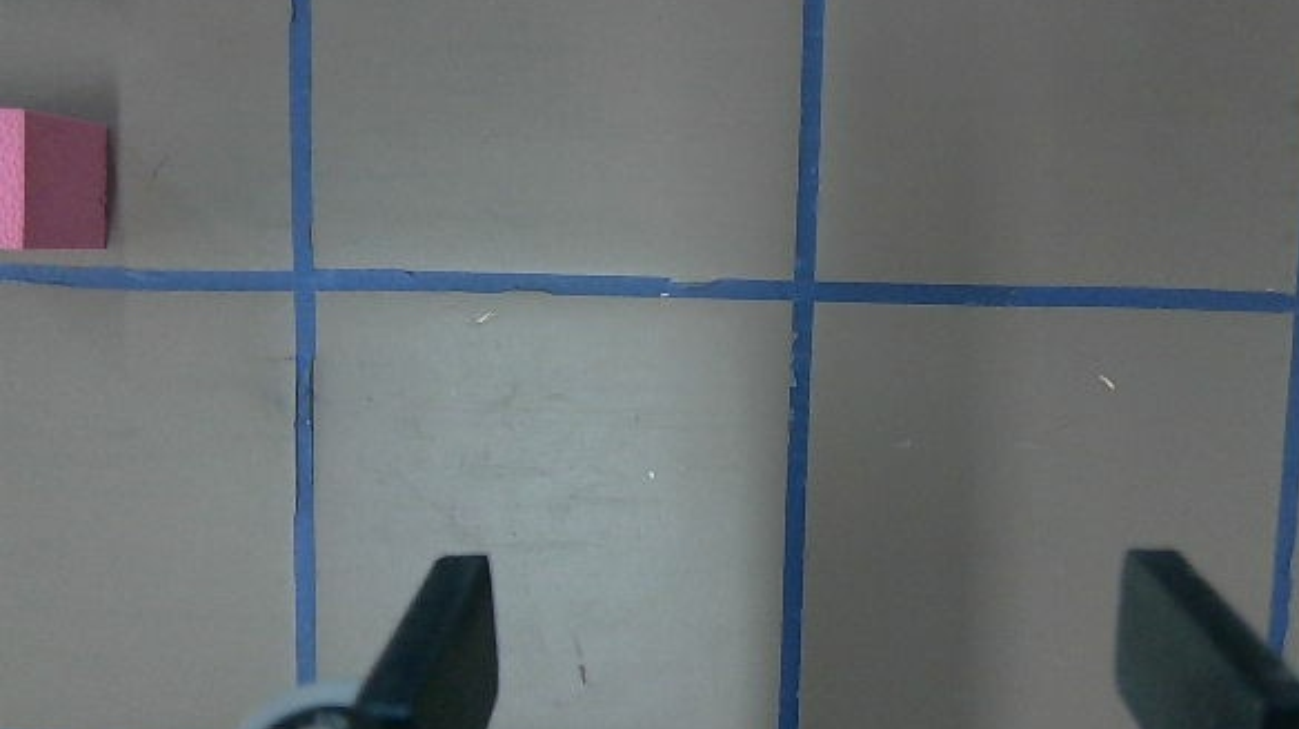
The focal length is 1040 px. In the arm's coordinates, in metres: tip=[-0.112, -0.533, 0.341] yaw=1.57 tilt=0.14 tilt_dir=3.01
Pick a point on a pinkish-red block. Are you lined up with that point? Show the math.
Pinkish-red block: pixel (52, 156)
Where the gripper would land: (758, 353)
Offset right in the picture ≈ -0.312 m
Offset up in the picture ≈ 0.094 m
Picture right, in the arm's axes = (cos(yaw), sin(yaw)) = (cos(1.57), sin(1.57)) = (0.001, 1.000)
Picture up, in the arm's axes = (-sin(yaw), cos(yaw)) = (-1.000, 0.001)
Move = offset right × picture right + offset up × picture up = -0.312 × (0.001, 1.000) + 0.094 × (-1.000, 0.001) = (-0.094, -0.312) m
Goal = tip + move = (-0.112, -0.533) + (-0.094, -0.312) = (-0.206, -0.845) m
Length of the move = √((-0.094)² + (-0.312)²) = 0.326 m
Lined up (within 0.02 m)? 0.326 ≥ 0.02, so no
